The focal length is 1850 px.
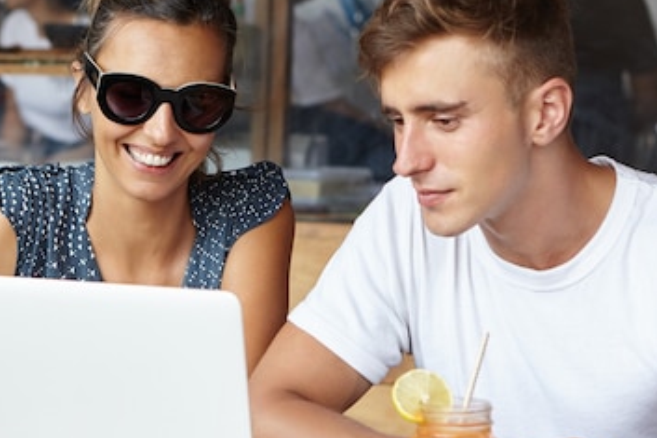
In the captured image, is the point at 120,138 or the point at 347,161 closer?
the point at 120,138

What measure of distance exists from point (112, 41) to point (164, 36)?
0.08m

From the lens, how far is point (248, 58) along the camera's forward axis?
3899 millimetres

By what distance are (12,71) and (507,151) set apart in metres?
2.15

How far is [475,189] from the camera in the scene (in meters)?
2.11

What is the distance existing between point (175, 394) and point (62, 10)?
8.46 feet

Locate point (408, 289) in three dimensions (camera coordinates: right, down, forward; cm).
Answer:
(10, 9, 234)

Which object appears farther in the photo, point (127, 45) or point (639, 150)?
point (639, 150)

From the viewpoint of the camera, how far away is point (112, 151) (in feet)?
8.22

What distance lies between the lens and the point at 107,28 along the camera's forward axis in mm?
2540

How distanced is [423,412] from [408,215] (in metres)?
0.63

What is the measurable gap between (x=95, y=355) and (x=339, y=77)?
2278mm

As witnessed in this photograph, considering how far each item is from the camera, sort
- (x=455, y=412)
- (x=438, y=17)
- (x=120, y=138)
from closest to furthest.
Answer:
1. (x=455, y=412)
2. (x=438, y=17)
3. (x=120, y=138)

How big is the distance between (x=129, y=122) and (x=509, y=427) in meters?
0.64

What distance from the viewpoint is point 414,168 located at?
82.0 inches

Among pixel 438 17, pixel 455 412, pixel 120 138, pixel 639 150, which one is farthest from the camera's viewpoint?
pixel 639 150

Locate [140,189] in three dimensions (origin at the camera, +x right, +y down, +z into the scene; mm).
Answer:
(-254, -40, 2494)

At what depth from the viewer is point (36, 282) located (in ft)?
5.53

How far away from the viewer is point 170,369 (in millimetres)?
1641

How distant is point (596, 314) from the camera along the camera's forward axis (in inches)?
86.0

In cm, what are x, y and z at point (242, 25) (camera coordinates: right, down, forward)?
(-18, -41, 390)

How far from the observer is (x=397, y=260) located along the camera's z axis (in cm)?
235

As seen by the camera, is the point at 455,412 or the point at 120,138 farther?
the point at 120,138
